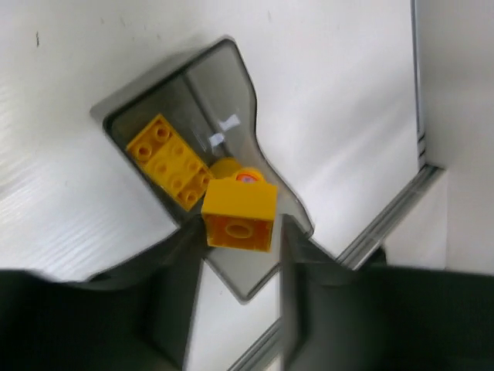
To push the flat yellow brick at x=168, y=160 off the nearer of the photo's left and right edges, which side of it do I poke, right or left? right
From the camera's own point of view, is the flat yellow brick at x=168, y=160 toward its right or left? left
